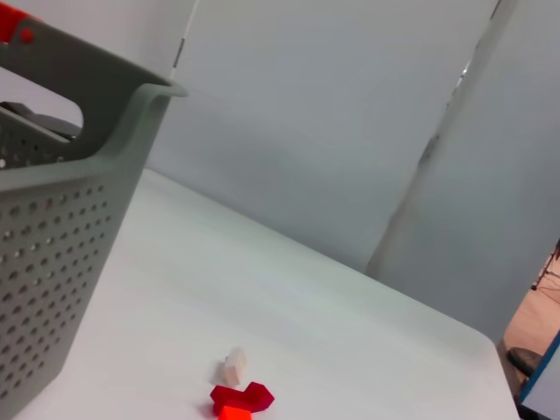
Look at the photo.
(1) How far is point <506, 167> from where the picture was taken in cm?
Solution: 78.1 centimetres.
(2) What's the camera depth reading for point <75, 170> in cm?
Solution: 21.8 centimetres.
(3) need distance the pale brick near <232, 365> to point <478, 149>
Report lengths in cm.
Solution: 53.3 centimetres.
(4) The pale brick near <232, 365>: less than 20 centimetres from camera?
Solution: No.
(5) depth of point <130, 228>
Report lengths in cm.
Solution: 60.5 centimetres.
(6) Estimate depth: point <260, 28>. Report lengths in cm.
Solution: 78.9 centimetres.
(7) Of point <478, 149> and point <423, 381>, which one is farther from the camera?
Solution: Point <478, 149>.
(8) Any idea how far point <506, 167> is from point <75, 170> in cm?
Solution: 69.6 centimetres.
